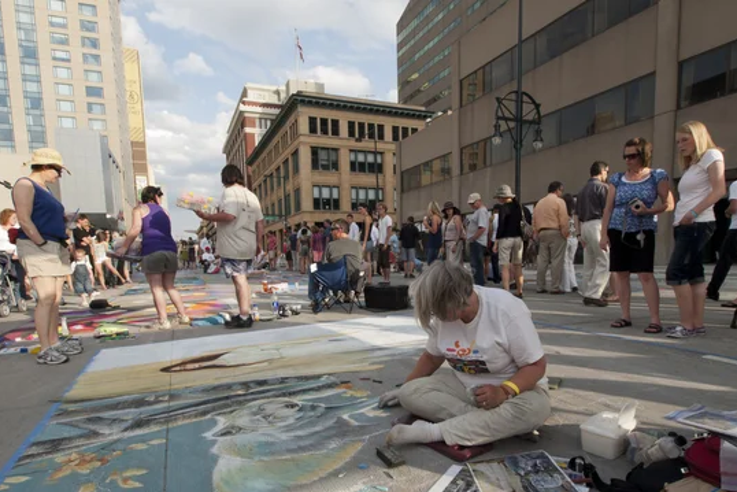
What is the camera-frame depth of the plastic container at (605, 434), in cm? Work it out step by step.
Edge pixels: (579, 426), (636, 426)
Actual size parallel to the image plane ≈ 25.6 cm
Apparent size = 636 − 579 = 57 px
Focal length ≈ 460 px
Distance = focal length × actual size ÷ apparent size = 460 × 25.6 ÷ 57 = 206.6 cm
